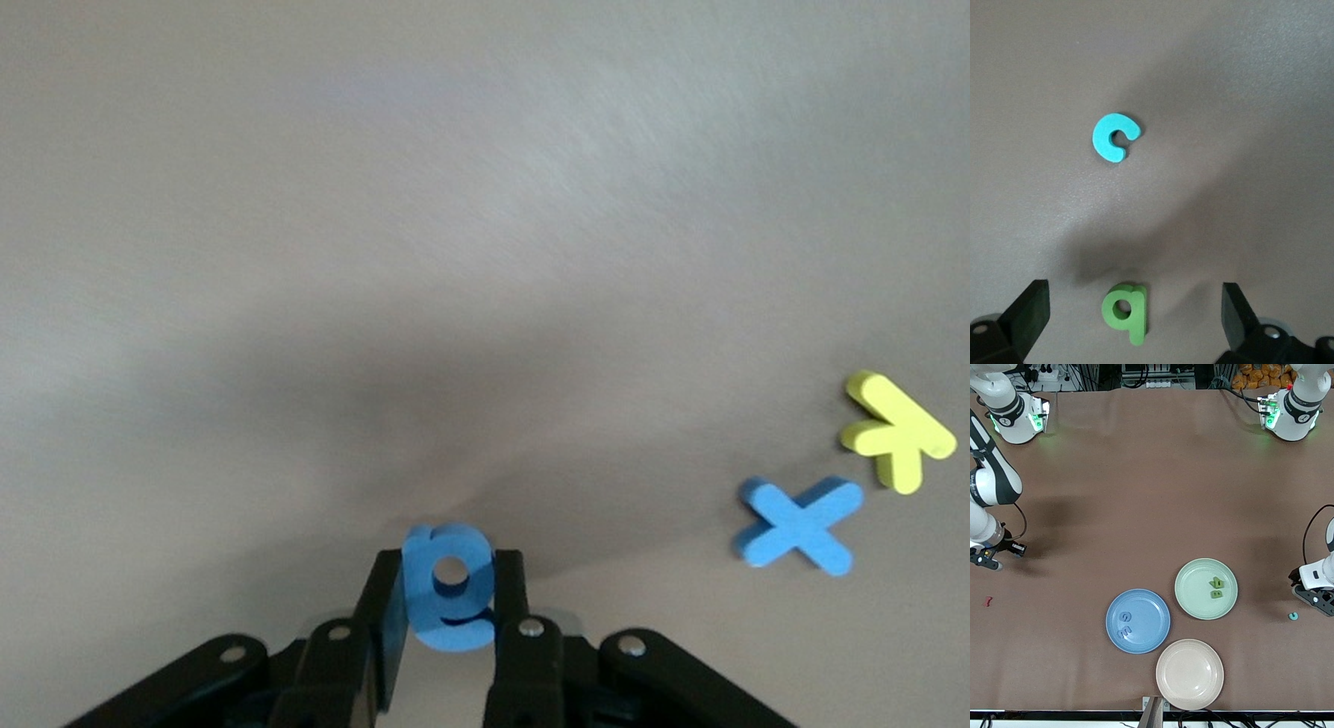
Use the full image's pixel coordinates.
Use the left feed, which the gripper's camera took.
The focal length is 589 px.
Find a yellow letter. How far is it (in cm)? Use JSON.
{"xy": [898, 431], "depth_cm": 15.9}
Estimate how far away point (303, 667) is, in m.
0.105
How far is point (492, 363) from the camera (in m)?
0.164
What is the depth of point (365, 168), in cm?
15.6
